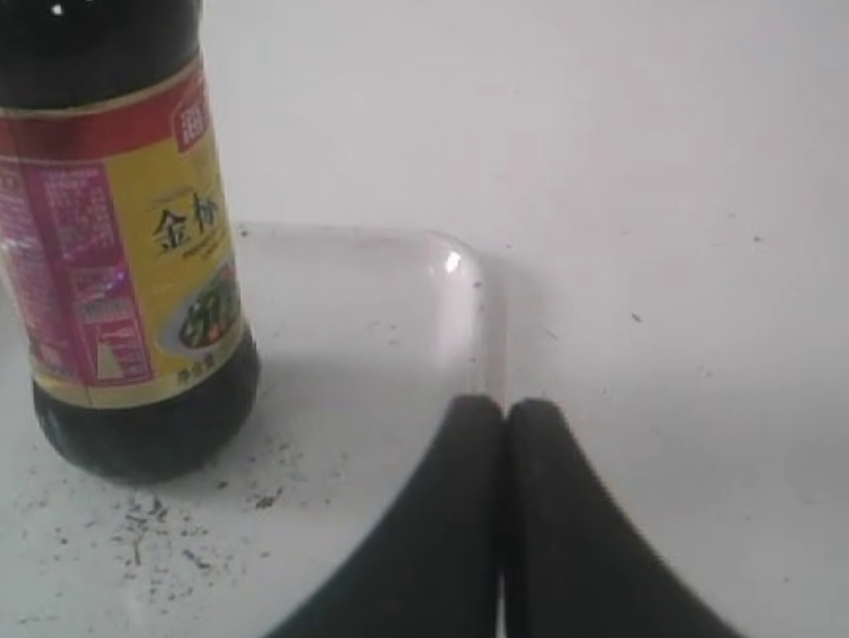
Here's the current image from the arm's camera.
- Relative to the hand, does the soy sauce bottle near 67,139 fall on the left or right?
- left
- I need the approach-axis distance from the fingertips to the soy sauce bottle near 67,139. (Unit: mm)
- ~118 mm
